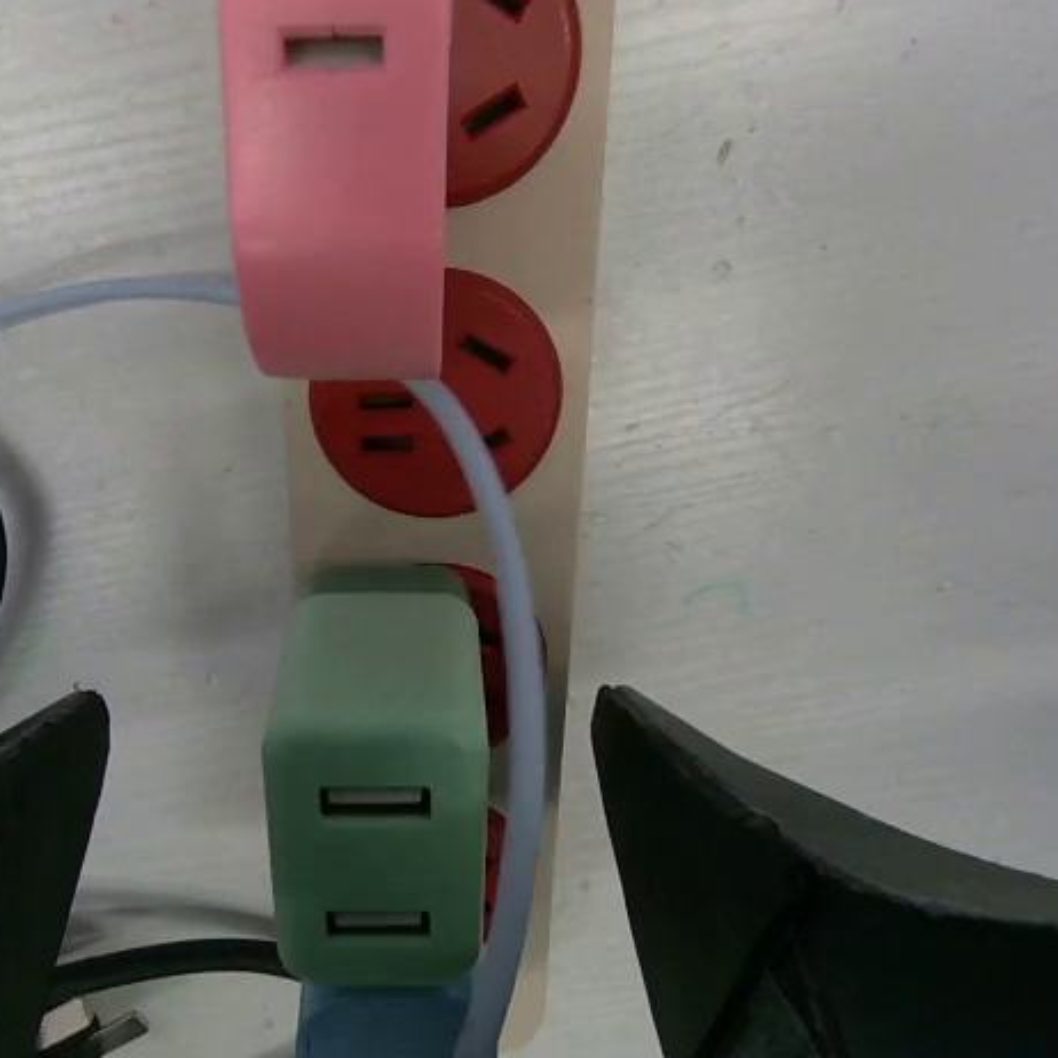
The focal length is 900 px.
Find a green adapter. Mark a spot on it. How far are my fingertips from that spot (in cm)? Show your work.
Where the fingertips would meet: at (352, 700), depth ≈ 14.8 cm
Green adapter: at (379, 733), depth ≈ 10.0 cm
Forward = object depth − fingertip depth = 10.0 − 14.8 = -4.8 cm
Right of the fingertips ≈ 0.6 cm
Down from the fingertips ≈ -0.4 cm
Straight-line distance = √(forward² + right² + down²) = √((-4.8)² + 0.6² + (-0.4)²) = 4.9 cm
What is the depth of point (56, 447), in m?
0.162
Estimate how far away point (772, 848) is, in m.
0.084
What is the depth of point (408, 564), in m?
0.140
